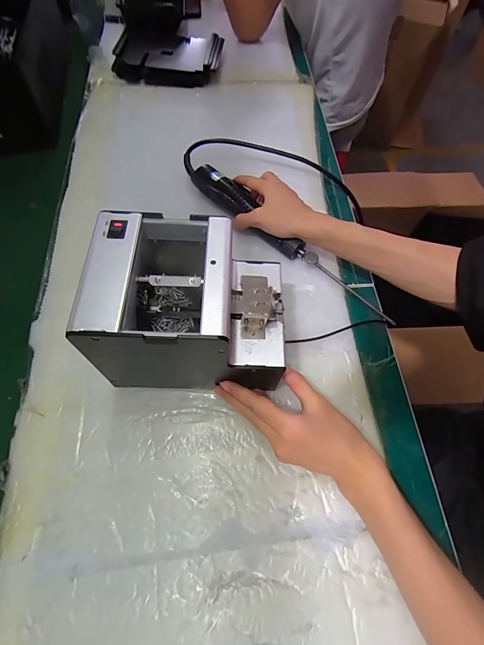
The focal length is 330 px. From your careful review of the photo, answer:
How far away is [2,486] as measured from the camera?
0.33 metres

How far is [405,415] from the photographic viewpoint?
384mm

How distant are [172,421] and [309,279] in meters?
0.25

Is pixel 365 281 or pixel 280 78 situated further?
pixel 280 78

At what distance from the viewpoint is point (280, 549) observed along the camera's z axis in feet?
1.03

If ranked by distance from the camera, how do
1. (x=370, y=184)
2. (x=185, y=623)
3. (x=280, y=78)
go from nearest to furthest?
(x=185, y=623), (x=280, y=78), (x=370, y=184)

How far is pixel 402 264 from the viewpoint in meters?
0.39

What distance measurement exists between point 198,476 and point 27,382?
0.726ft

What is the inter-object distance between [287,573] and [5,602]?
0.25 m

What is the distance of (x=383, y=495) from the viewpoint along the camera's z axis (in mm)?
291

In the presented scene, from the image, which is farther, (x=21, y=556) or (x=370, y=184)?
(x=370, y=184)

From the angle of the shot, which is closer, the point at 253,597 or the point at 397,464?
the point at 253,597

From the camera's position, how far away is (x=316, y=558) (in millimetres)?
312

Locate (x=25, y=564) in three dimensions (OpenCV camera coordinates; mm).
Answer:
(-195, 218, 300)

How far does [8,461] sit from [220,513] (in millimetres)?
227

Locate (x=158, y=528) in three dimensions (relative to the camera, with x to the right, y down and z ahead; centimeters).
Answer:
(-7.9, 19.6, 31.6)

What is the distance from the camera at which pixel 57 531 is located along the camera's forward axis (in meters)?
0.31

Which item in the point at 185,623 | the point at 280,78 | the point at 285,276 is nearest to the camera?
the point at 185,623

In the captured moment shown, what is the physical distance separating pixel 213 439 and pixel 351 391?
0.543 ft

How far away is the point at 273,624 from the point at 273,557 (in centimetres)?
4.8

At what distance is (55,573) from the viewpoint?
29.8 centimetres

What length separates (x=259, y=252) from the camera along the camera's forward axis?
473 mm

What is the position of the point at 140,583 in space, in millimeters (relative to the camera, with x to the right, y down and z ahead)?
(-91, 234, 297)
